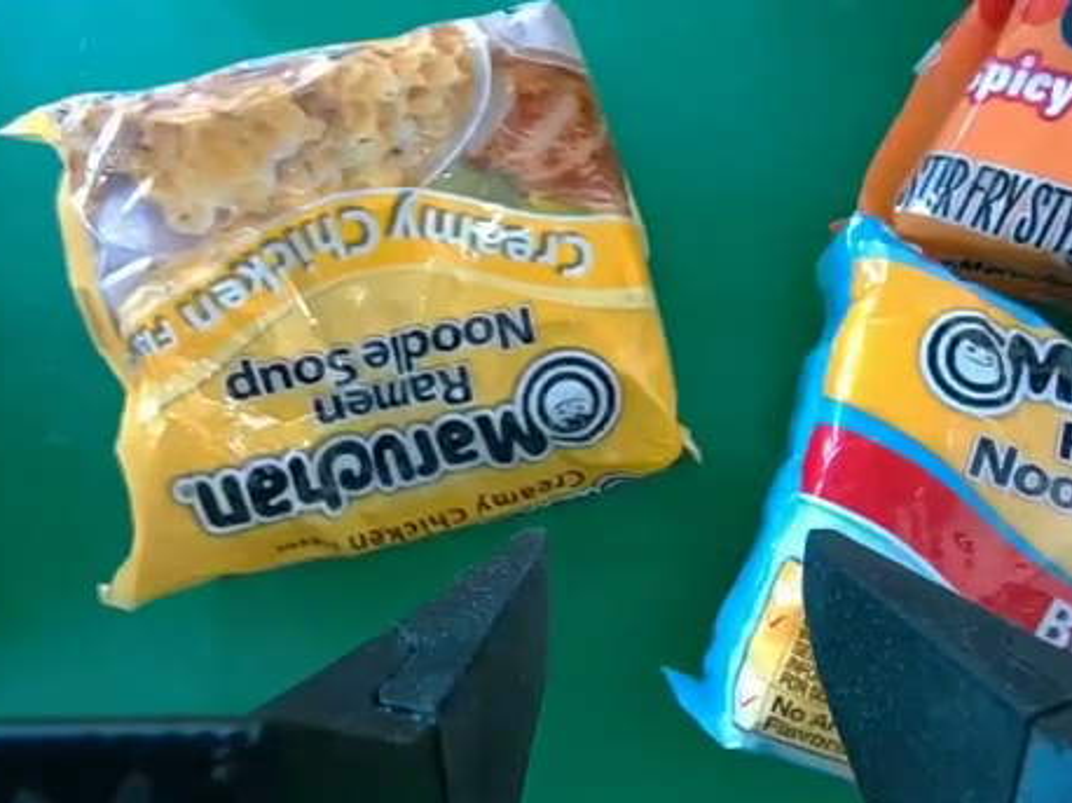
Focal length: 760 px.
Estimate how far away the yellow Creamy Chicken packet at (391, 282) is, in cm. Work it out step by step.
Physical size ≈ 12.0 cm
Edges: (102, 353), (639, 222)
Size in pixels = √((639 − 102)² + (353 − 222)²) = 553 px
Distance from the camera = focal length × physical size / size in pixels = 760 × 12.0 / 553 = 16.5 cm
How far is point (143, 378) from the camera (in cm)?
16.1
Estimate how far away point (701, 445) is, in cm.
18.9
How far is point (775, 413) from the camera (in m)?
0.190
